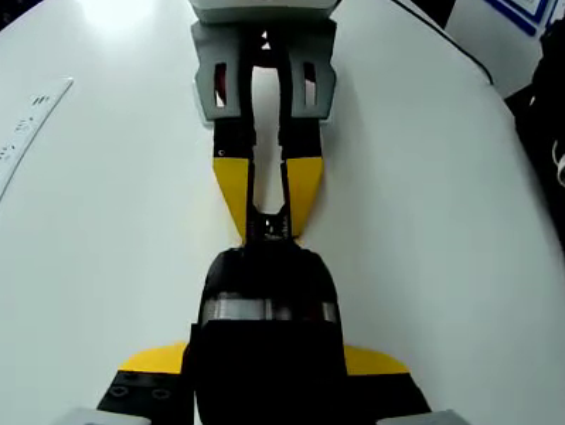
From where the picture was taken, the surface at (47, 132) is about 219 millimetres away.
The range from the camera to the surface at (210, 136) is 223 millimetres.
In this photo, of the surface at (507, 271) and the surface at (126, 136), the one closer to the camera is the surface at (507, 271).
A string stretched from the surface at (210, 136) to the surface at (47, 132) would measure 176 millimetres.
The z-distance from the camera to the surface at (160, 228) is 177 millimetres.
